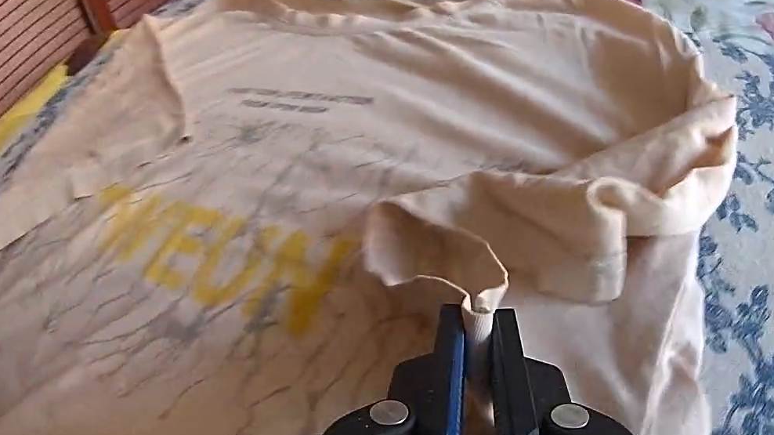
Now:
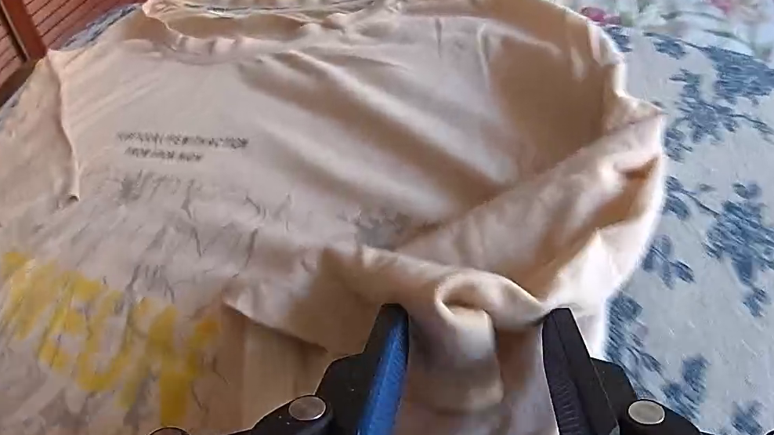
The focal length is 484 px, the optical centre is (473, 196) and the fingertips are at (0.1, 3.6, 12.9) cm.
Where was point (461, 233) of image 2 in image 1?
[582, 171]
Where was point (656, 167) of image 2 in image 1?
[731, 136]
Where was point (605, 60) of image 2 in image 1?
[688, 53]
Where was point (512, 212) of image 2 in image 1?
[624, 158]
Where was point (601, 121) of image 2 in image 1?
[688, 98]
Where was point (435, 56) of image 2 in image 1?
[540, 42]
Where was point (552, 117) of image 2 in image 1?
[645, 94]
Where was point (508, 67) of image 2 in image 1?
[603, 54]
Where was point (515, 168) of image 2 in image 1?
[616, 132]
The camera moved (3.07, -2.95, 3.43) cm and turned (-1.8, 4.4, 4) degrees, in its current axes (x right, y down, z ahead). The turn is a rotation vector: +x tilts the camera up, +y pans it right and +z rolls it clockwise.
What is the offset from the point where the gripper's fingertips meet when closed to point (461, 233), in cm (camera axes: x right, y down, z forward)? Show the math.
Same point in image 1: (582, 171)
Lens distortion: small
Corrected for the turn = (582, 171) rotated by (1.8, -4.4, -4) degrees = (541, 150)
Disparity in y = 150 - 233 = -83 px
Pixels from centre = 150 - 196 = -46 px
Depth = (focal length * move down - pixels from centre * move ahead) / disparity = (484 * (-2.95) - (-46) * 3.43) / (-83) = (-1427.8 - (-157.78)) / (-83) = -1270.02 / (-83) = 15.3 cm
Right of the camera = (x - centre x) * depth / focal length = (461 - 473) * 15.3 / 484 = -0.4 cm
Down from the camera = (y - centre y) * depth / focal length = (233 - 196) * 15.3 / 484 = 1.2 cm
Offset = (right, down, depth) - fingertips = (-0.4, 1.2, 15.3) - (0.1, 3.6, 12.9) = (-0.5, -2.4, 2.4) cm
Between the fingers? no
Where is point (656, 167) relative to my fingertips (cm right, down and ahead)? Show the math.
Same point in image 1: (731, 136)
Lens distortion: too large to triangulate
Estimated depth ~ 16.3 cm
Right of the camera ~ 6.5 cm
Down from the camera ~ -1.0 cm
Offset = (right, down, depth) - fingertips = (6.5, -1.0, 16.3) - (0.1, 3.6, 12.9) = (6.4, -4.6, 3.4) cm
Between the fingers? no
